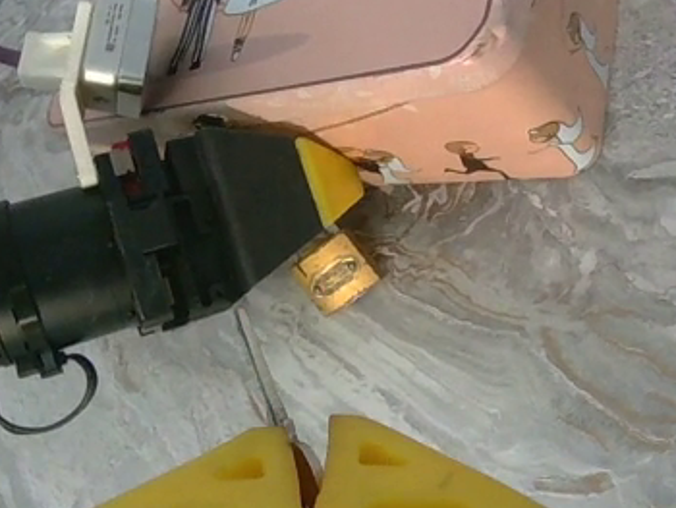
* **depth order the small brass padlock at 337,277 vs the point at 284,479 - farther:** small brass padlock at 337,277
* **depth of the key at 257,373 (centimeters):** 33
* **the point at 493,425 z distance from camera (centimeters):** 26
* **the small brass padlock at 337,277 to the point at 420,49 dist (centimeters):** 11
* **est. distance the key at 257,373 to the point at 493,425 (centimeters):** 11
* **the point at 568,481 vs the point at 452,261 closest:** point at 568,481
